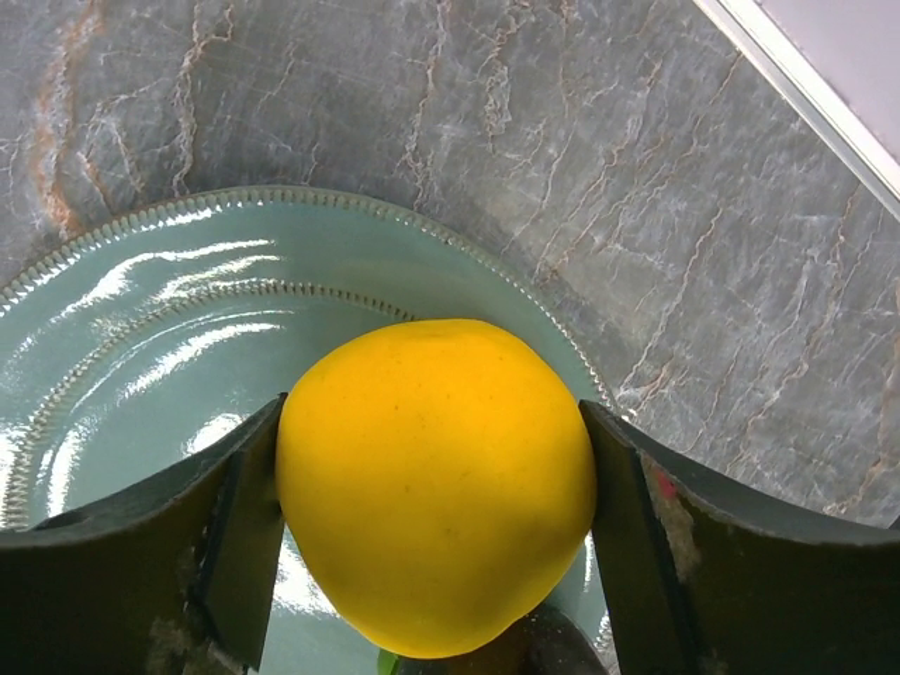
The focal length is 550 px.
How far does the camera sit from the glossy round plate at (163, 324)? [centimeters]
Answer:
16.2
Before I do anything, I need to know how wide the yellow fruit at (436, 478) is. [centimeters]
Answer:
6.8
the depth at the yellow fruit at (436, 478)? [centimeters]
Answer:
10.8
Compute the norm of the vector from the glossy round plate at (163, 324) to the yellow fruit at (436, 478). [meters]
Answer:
0.103
